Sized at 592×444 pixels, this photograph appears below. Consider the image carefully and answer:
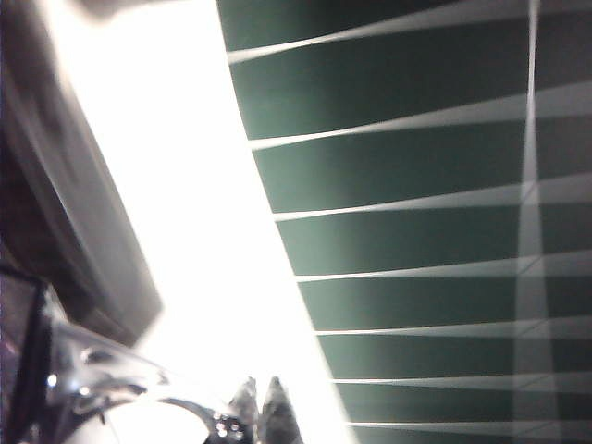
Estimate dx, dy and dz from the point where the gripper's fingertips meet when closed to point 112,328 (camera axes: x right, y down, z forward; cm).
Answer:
(-12.0, 3.7, 19.4)

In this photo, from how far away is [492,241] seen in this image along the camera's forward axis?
391mm

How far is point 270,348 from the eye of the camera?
0.50 meters

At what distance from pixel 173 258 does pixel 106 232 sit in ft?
0.27

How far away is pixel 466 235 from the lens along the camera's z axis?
0.39 m

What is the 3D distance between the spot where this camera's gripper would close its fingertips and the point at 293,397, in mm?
479

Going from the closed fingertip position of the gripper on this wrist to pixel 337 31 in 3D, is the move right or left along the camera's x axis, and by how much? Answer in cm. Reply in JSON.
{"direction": "right", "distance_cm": 3.7}

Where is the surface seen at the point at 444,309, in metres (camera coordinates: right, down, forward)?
(0.148, 0.092, 0.438)

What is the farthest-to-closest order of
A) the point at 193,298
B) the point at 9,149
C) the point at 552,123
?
the point at 193,298
the point at 552,123
the point at 9,149

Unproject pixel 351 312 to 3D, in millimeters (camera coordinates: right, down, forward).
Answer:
(56, 101, 466)

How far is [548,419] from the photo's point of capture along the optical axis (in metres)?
0.48

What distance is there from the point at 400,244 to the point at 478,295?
95 mm

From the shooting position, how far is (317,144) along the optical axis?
1.252 feet

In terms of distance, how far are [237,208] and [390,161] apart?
0.15 meters

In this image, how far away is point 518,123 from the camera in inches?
13.31

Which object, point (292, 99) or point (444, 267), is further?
point (444, 267)

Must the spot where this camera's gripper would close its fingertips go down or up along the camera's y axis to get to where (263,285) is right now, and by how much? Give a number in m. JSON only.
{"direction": "down", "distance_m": 0.033}

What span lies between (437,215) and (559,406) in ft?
0.90

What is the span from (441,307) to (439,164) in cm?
15.8

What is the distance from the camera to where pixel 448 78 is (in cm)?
33.3

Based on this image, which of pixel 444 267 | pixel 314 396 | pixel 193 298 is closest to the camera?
pixel 193 298

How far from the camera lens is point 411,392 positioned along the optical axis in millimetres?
505

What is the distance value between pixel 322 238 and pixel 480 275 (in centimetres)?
15.7

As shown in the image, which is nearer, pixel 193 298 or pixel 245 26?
pixel 245 26

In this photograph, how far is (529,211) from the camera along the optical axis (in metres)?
0.37

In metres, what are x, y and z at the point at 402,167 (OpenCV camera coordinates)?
(0.090, -0.047, 0.375)

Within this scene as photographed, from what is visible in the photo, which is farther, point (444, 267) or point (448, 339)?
point (448, 339)
